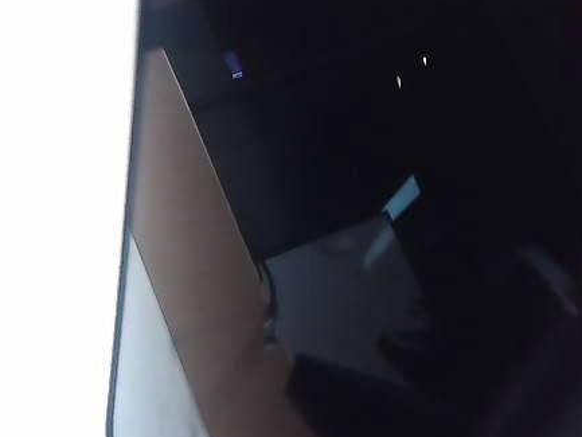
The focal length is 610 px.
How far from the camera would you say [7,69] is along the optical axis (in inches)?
12.27

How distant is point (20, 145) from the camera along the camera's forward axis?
0.28m

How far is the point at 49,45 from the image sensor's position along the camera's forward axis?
0.28 meters

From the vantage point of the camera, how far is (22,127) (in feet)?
0.92

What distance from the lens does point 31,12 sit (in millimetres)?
304

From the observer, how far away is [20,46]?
305 millimetres

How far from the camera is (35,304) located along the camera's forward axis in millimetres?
232

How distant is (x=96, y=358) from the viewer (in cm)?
19.3

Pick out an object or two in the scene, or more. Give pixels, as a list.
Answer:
- glossy screen (375, 222)
